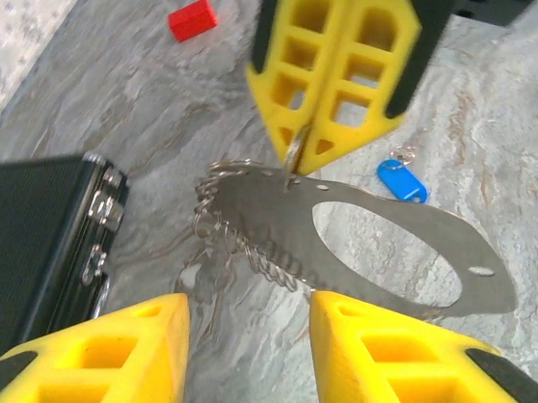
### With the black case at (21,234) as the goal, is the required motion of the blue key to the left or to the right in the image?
left

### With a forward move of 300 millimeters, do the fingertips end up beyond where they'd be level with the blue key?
yes

